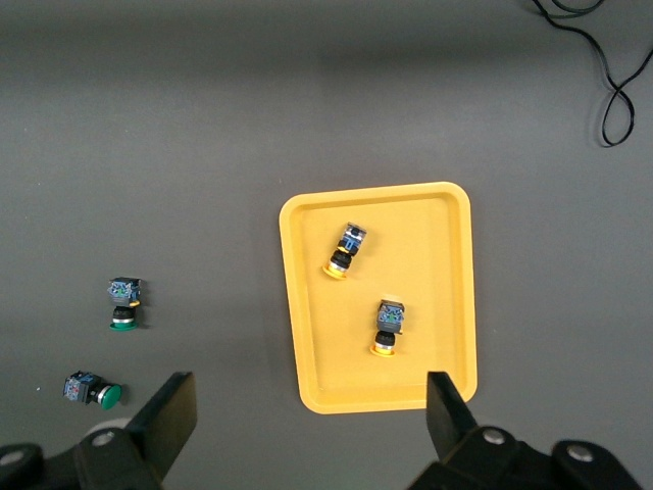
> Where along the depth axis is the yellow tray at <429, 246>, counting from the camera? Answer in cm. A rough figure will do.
The yellow tray at <429, 246> sits about 58 centimeters away.
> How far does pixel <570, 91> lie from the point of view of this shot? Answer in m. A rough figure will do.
I'd estimate 0.54 meters.
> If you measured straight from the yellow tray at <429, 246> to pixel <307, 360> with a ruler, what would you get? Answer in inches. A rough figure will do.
That's roughly 10 inches.
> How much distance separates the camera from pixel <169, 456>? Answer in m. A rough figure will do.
It's roughly 0.13 meters from the lens.
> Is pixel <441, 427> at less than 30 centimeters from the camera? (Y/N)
Y
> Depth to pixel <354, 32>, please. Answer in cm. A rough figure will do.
54 centimeters.
